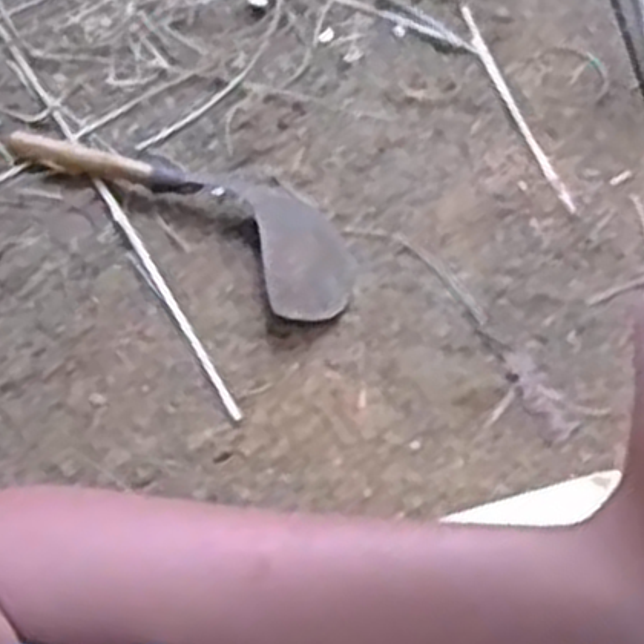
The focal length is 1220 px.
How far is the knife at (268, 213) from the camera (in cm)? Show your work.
Edges: (25, 130), (334, 323)
Actual span across the view ≈ 35.3 cm
Span in pixels = sqrt((334 - 25)^2 + (323 - 130)^2) = 364 px
Depth = focal length * actual span / span in pixels = 1220 * 35.3 / 364 = 118.3 cm
